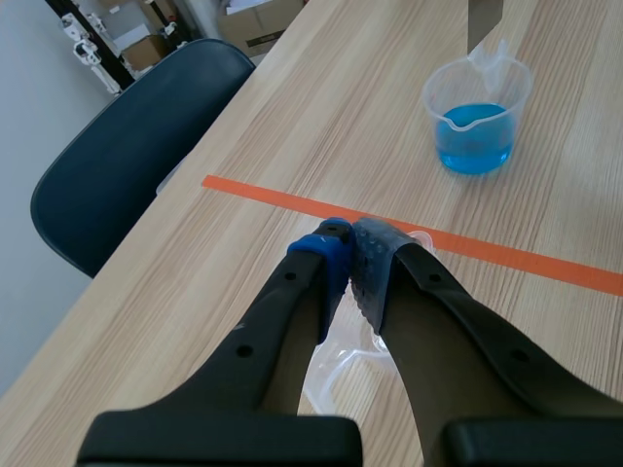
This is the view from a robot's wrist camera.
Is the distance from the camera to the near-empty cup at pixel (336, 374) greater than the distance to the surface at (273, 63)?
no

